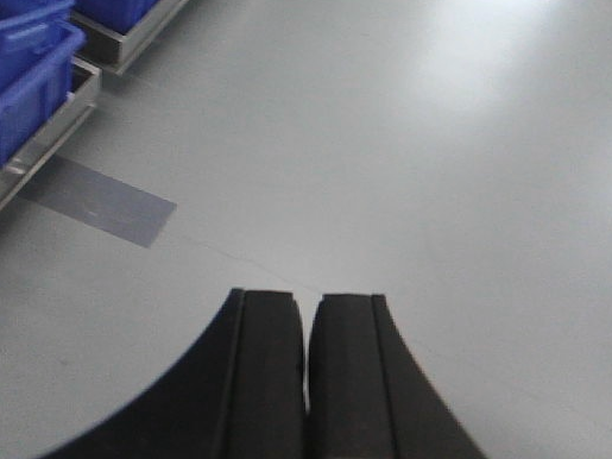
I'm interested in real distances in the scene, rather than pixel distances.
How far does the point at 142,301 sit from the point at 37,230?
0.909 ft

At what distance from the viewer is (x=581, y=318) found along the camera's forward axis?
134.0 centimetres

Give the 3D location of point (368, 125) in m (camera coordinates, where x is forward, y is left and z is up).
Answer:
(1.570, -0.169, 0.278)

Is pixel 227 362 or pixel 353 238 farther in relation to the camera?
pixel 353 238

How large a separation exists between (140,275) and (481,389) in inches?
28.29

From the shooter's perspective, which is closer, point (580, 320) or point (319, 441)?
point (319, 441)

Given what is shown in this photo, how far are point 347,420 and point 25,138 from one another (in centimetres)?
110.3

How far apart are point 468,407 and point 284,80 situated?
957 mm

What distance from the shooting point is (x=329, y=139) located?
1.514m

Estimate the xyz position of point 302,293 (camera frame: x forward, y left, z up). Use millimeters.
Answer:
(1259, 8, -136)

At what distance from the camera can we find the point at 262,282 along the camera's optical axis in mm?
1240

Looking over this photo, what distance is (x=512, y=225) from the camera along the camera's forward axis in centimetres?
145.7

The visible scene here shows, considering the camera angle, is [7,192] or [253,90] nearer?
[7,192]

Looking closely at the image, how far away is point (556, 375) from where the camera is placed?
1.247m

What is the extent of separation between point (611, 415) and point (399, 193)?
63.9 centimetres

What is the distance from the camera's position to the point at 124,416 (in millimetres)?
91

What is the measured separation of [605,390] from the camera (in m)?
1.248

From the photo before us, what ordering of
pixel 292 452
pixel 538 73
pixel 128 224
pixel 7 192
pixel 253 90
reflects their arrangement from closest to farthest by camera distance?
pixel 292 452
pixel 7 192
pixel 128 224
pixel 253 90
pixel 538 73

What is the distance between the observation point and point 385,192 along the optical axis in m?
1.446

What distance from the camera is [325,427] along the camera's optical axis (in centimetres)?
9.9

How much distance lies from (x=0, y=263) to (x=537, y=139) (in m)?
1.380

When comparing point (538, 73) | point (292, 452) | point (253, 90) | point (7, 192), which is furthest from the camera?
point (538, 73)

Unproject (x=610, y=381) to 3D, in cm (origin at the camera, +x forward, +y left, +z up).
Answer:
(126.4, -63.0, -31.3)
